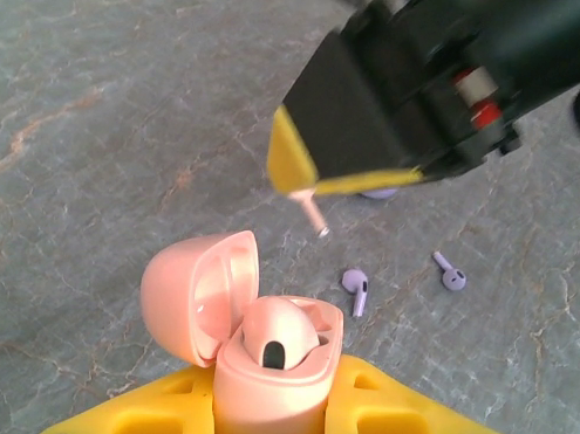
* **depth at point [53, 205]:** 28.3 centimeters
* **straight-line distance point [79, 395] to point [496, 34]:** 24.4 centimeters
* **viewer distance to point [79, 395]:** 22.8 centimeters
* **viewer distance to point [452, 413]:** 7.0 centimeters
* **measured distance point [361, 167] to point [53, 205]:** 20.9 centimeters
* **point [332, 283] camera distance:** 31.5 centimeters
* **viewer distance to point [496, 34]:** 15.8 centimeters
